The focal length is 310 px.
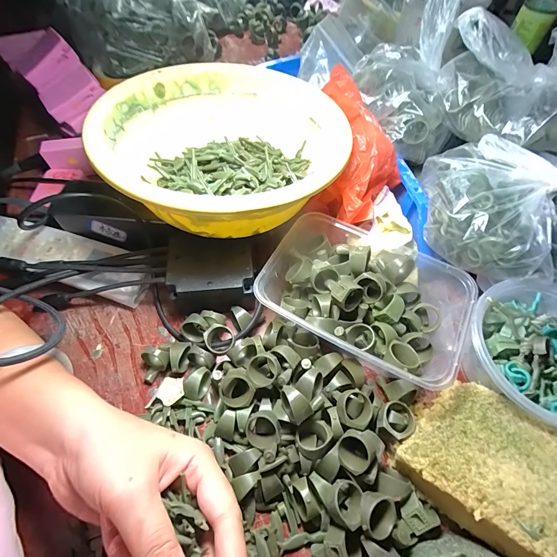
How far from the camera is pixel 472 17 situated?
0.253 meters

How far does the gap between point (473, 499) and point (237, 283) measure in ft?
0.731

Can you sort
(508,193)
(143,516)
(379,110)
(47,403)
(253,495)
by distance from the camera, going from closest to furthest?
(143,516), (47,403), (253,495), (508,193), (379,110)

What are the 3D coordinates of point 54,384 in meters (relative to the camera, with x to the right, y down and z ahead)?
(-0.154, 0.073, 0.214)

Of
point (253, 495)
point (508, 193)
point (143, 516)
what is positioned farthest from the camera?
point (508, 193)

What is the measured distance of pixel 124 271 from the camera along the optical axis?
11.82 inches

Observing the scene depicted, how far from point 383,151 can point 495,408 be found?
229 mm

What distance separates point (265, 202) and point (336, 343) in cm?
11.8

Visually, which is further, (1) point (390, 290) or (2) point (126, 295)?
(2) point (126, 295)

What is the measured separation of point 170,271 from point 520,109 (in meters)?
0.339

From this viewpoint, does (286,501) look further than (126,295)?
No

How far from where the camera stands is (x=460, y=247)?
10.69 inches

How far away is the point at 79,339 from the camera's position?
299 millimetres

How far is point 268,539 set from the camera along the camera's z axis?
219 millimetres

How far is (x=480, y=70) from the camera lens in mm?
297

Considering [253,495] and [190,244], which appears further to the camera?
[190,244]

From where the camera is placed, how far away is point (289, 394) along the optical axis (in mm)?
233

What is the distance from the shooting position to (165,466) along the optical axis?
186 millimetres

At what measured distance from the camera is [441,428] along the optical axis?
22.8cm

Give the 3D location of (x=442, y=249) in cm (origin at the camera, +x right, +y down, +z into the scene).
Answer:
(15.0, -2.7, 28.6)

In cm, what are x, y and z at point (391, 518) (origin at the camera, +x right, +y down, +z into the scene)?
(7.7, 16.4, 21.3)

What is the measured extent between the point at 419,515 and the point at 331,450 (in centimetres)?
6.9

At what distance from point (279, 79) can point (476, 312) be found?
309 mm
